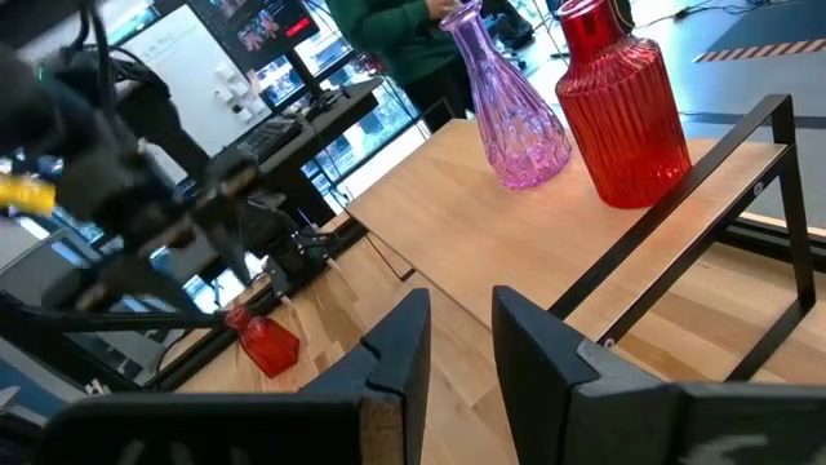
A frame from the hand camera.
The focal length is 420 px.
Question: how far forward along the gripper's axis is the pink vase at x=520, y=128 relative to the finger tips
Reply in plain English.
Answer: In the gripper's forward direction, the gap from the tips to the pink vase at x=520, y=128 measures 24.9cm.

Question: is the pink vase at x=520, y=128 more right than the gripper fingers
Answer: Yes.

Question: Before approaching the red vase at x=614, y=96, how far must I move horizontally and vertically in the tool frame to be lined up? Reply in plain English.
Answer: To line the gripper up with the red vase at x=614, y=96 in its own frame, it should move 9.5cm right and 4.6cm up.

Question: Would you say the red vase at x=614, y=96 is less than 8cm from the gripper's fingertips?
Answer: No.

